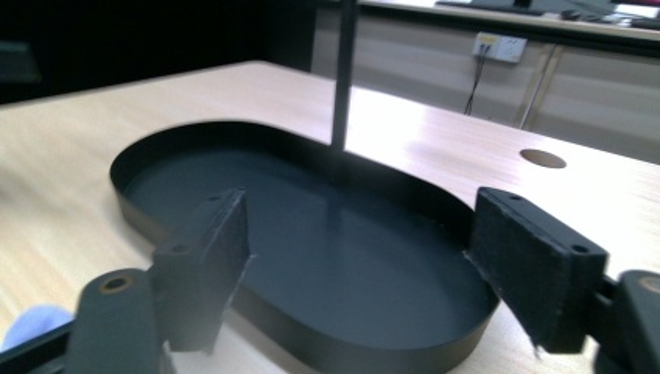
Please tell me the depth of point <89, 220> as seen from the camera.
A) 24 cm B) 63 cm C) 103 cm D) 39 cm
A
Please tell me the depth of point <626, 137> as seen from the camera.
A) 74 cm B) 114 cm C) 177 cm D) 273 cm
B
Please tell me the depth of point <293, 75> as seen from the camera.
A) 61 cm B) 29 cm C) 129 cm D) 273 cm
A
